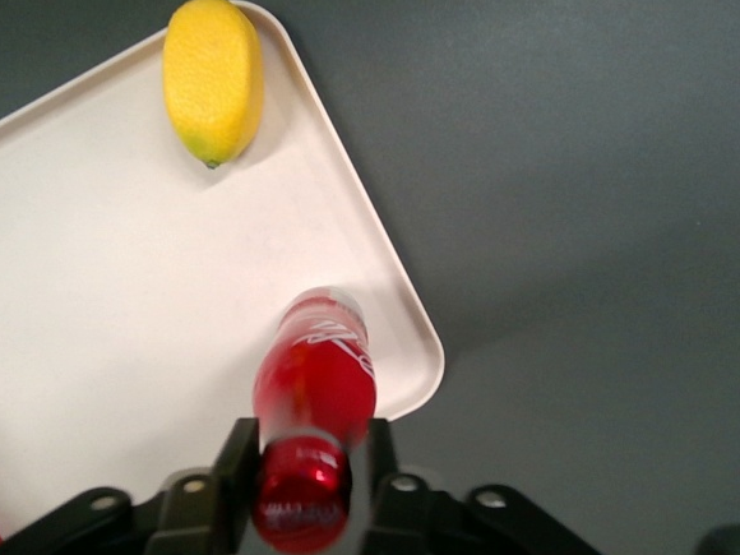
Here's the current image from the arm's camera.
Considering the location of the red cap near (304, 486), what displacement along the camera's left/right, up/down and forward/back would the tray near (111, 281) need to reach it? right: 5.1 inches / down: 1.9 inches / back: 7.0 inches
Hey, can you tell me whether the bottle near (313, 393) is closer to the camera or farther from it than the tray near (111, 281)? closer
right or left: where does the bottle have to go to get to the tray near (111, 281)? left
To be placed on the tray near (111, 281), does the bottle have to go down or up in the frame? up
is the red cap near (304, 486) more than 0.41 inches across
Answer yes or no. yes
